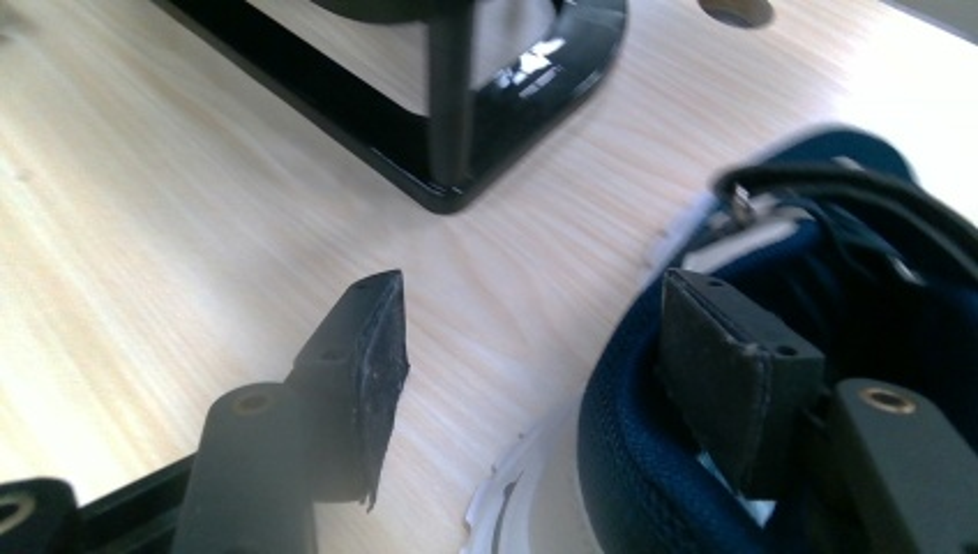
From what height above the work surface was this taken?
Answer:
roughly 17.4 cm
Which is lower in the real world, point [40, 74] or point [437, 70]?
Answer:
point [40, 74]
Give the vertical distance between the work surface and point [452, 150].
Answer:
roughly 3.2 cm
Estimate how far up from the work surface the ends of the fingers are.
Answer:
roughly 7.3 cm
